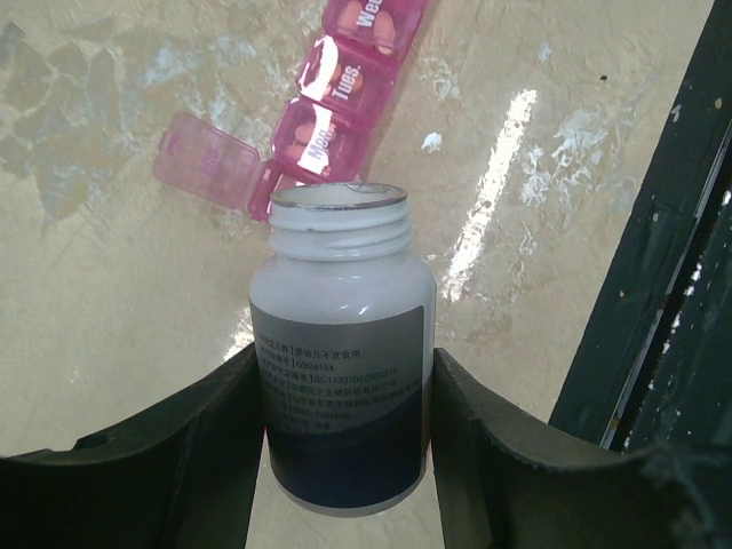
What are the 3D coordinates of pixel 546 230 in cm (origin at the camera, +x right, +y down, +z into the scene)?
(8.6, -2.4, 22.3)

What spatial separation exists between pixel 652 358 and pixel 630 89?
13.7 centimetres

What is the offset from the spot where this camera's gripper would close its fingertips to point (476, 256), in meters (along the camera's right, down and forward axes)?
(0.059, -0.035, 0.074)

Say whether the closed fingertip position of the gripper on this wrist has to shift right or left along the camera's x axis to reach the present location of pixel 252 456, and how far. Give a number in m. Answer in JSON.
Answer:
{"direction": "left", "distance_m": 0.024}

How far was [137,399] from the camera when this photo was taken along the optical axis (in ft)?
0.723

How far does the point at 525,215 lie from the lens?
0.727ft

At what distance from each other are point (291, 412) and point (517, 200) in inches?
6.27

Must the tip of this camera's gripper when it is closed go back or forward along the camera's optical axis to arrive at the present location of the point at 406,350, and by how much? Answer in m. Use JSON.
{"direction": "back", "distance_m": 0.038}

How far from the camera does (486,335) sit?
0.739 ft

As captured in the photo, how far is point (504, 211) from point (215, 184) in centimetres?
13.6

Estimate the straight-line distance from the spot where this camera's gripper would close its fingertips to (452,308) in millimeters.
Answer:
90

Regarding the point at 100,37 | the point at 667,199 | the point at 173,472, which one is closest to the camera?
the point at 173,472

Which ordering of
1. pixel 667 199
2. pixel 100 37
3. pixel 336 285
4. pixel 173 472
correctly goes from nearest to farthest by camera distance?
pixel 173 472, pixel 336 285, pixel 100 37, pixel 667 199

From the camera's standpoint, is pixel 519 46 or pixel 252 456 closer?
pixel 252 456

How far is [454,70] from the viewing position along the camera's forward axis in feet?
0.705

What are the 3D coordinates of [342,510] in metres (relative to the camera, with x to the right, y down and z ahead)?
(-0.008, 0.064, 0.121)

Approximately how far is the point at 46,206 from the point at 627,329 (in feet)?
0.971

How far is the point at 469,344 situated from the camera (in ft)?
0.739

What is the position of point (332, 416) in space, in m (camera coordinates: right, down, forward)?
(-0.010, 0.034, 0.110)

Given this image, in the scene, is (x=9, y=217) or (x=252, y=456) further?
(x=9, y=217)

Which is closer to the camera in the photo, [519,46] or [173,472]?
[173,472]

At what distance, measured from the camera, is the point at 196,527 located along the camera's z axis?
3.16 inches

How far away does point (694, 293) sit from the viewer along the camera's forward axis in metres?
0.224

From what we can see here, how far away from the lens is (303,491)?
12.1 centimetres

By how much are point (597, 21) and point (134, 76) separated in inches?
8.86

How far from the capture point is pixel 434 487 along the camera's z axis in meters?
0.230

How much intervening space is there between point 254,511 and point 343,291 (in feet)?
0.592
